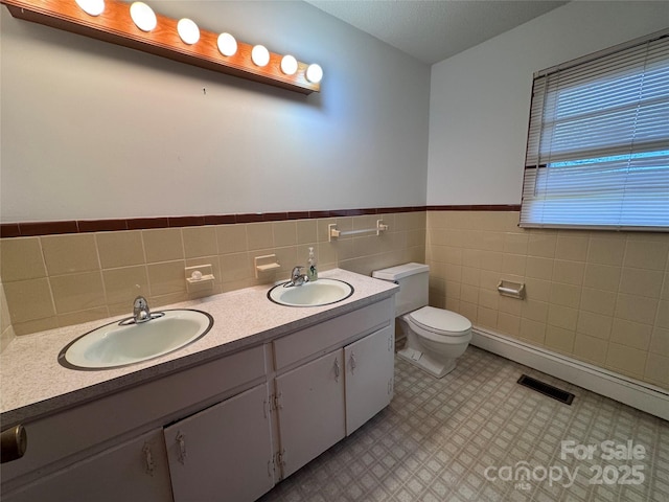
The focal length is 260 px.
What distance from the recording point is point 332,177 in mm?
1711

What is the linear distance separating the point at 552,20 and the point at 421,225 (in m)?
1.52

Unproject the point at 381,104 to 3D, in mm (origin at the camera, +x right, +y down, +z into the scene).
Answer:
(339, -1070, 1915)

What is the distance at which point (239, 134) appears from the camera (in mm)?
1331

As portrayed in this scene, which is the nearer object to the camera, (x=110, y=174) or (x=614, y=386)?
(x=110, y=174)

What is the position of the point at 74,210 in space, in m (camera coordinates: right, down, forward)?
(-1.00, -0.15, 1.01)

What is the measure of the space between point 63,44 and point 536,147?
248 cm

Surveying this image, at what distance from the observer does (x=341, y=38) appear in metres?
1.65

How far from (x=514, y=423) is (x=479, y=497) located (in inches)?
21.7

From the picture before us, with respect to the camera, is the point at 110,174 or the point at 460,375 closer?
the point at 110,174

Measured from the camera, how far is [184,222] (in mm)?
1215

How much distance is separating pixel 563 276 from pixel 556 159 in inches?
30.2

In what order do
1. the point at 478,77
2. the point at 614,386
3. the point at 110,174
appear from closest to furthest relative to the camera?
1. the point at 110,174
2. the point at 614,386
3. the point at 478,77

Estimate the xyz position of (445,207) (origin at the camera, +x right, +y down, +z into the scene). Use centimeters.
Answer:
(97, -38, 229)

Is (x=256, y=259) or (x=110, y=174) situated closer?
(x=110, y=174)

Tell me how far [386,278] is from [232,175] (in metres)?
1.22

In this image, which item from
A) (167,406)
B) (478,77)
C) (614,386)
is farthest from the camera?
(478,77)

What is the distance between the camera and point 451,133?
2178 mm

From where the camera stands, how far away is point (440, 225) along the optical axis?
92.5 inches

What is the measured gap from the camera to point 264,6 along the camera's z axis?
1331 mm

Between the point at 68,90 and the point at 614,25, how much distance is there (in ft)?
8.59

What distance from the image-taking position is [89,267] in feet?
3.39

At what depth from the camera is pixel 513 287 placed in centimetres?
197
